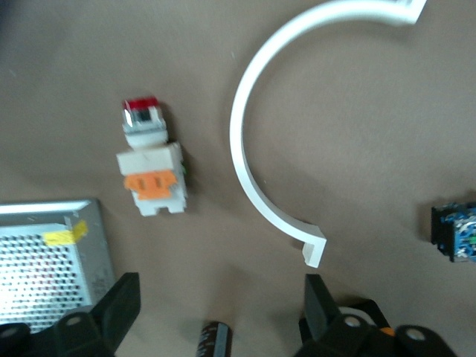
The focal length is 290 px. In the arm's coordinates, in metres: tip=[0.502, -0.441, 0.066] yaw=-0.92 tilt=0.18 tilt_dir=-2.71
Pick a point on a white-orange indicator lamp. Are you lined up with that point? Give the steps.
White-orange indicator lamp: at (153, 167)
Spot straight below the gripper: (230, 234)
Gap right in the image ≈ -0.046 m
Gap up in the image ≈ 0.063 m
Image right, in the arm's axes = (cos(yaw), sin(yaw)) = (cos(-0.92), sin(-0.92)) = (0.606, -0.796)
Image up, in the arm's axes = (-sin(yaw), cos(yaw)) = (0.796, 0.606)
Move = gap right · image right + gap up · image up = -0.046 · (0.606, -0.796) + 0.063 · (0.796, 0.606) = (0.022, 0.075) m
Goal = tip + move = (0.502, -0.441) + (0.022, 0.075) = (0.524, -0.366) m
Distance to move = √(0.022² + 0.075²) = 0.078 m
Lined up (within 0.02 m)? 0.078 ≥ 0.02, so no
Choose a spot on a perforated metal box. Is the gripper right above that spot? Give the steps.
Perforated metal box: at (44, 253)
Spot straight below the gripper: (230, 234)
Gap right in the image ≈ -0.129 m
Gap up in the image ≈ 0.004 m
Image right, in the arm's axes = (cos(yaw), sin(yaw)) = (cos(-0.92), sin(-0.92)) = (0.606, -0.796)
Image up, in the arm's axes = (-sin(yaw), cos(yaw)) = (0.796, 0.606)
Move = gap right · image right + gap up · image up = -0.129 · (0.606, -0.796) + 0.004 · (0.796, 0.606) = (-0.075, 0.105) m
Goal = tip + move = (0.502, -0.441) + (-0.075, 0.105) = (0.427, -0.336) m
Distance to move = √((-0.075)² + 0.105²) = 0.129 m
Lined up (within 0.02 m)? 0.129 ≥ 0.02, so no
